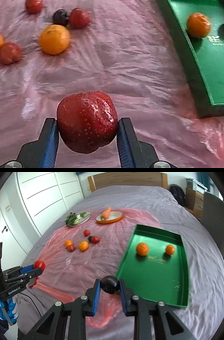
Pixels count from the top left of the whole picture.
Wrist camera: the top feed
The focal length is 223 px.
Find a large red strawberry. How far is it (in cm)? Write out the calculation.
Location: (87, 112)
Opposite edges: (81, 92), (95, 151)
Apparent size = √((95 - 81)² + (151 - 92)²) = 61 px
Physical size ≈ 3.3 cm
Distance from the camera = focal length · physical size / apparent size = 223 · 3.3 / 61 = 12.1 cm
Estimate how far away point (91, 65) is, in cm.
30.3
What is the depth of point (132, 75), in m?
0.291
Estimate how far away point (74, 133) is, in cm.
11.1
